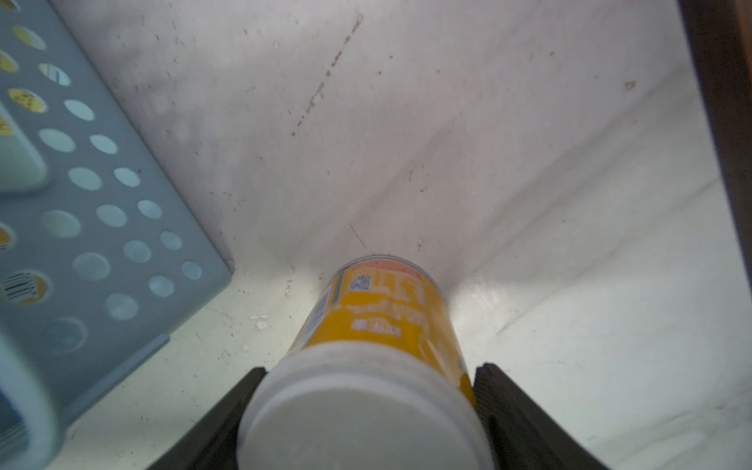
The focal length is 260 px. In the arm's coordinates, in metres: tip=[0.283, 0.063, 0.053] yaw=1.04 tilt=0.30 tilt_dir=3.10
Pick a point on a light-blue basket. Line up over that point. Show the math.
Light-blue basket: at (122, 195)
Going straight down, the gripper lands at: (384, 317)
Gap right in the image ≈ -0.102 m
Gap up in the image ≈ 0.059 m
Image right, in the arm's axes = (cos(yaw), sin(yaw)) = (cos(1.04), sin(1.04)) = (0.506, 0.862)
Image up, in the arm's axes = (-sin(yaw), cos(yaw)) = (-0.862, 0.506)
Move = gap right · image right + gap up · image up = -0.102 · (0.506, 0.862) + 0.059 · (-0.862, 0.506) = (-0.102, -0.058) m
Goal = tip + move = (0.283, 0.063) + (-0.102, -0.058) = (0.181, 0.005) m
Distance to move = √((-0.102)² + (-0.058)²) = 0.117 m
Lined up before the move (within 0.02 m)? 0.117 ≥ 0.02, so no
